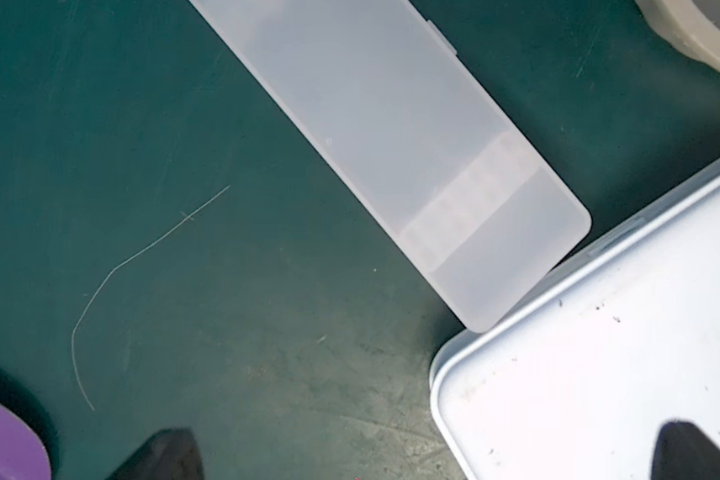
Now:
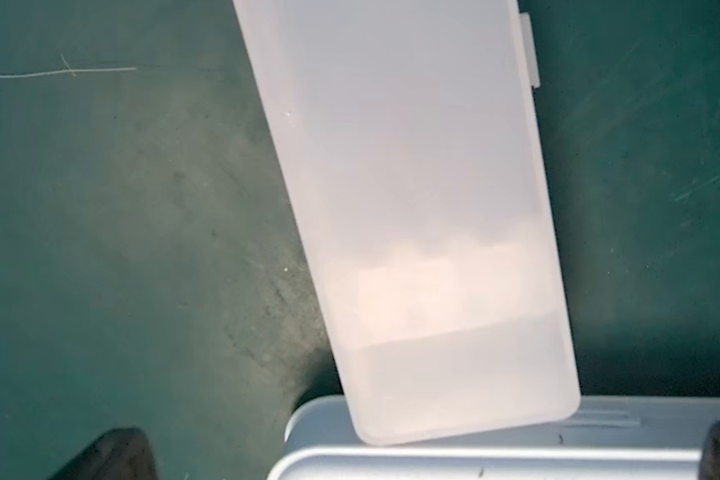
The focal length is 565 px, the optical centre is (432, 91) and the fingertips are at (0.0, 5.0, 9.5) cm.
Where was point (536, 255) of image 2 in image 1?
[509, 143]
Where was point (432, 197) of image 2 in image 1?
[432, 143]
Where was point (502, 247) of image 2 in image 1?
[487, 150]
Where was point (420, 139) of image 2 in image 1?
[409, 120]
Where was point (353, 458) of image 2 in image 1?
[478, 351]
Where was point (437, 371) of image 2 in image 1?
[498, 258]
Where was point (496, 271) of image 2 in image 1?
[491, 166]
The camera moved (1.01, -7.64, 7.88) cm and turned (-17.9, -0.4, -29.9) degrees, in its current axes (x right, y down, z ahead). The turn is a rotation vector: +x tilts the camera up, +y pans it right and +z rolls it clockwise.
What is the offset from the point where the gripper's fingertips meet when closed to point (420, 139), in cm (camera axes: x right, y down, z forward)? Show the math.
In image 1: (409, 120)
Lens distortion: small
With the camera's turn undone = (409, 120) rotated by (17.9, 0.4, 29.9) degrees = (447, -67)
Shift in y = -67 - 139 = -206 px
Pixels from centre = -67 - 91 = -158 px
Depth = (focal length · move down - pixels from centre · move ahead) / shift = (565 · (-7.64) - (-158) · 7.88) / (-206) = (-4316.6 - (-1245.04)) / (-206) = -3071.56 / (-206) = 14.9 cm
Right of the camera = (x - centre x) · depth / focal length = (420 - 432) · 14.9 / 565 = -0.3 cm
Down from the camera = (y - centre y) · depth / focal length = (139 - 91) · 14.9 / 565 = 1.3 cm
From the fingertips = (right, down, depth) - fingertips = (-0.3, 1.3, 14.9) - (0.0, 5.0, 9.5) = (-0.3, -3.7, 5.4) cm
Would closing now pinch that exact spot? no
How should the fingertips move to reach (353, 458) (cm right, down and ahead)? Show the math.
In image 1: (478, 351)
Lens distortion: small
With the camera's turn undone = (478, 351) rotated by (17.9, 0.4, 29.9) degrees = (396, 156)
Shift in y = 156 - 458 = -302 px
Pixels from centre = 156 - 91 = 65 px
Depth = (focal length · move down - pixels from centre · move ahead) / shift = (565 · (-7.64) - 65 · 7.88) / (-302) = (-4316.6 - 512.2) / (-302) = -4828.8 / (-302) = 16.0 cm
Right of the camera ≈ -2.2 cm
Down from the camera ≈ 9.7 cm
From the fingertips = (right, down, depth) - fingertips = (-2.2, 9.7, 16.0) - (0.0, 5.0, 9.5) = (-2.2, 4.7, 6.5) cm
Would closing now pinch that exact spot? no
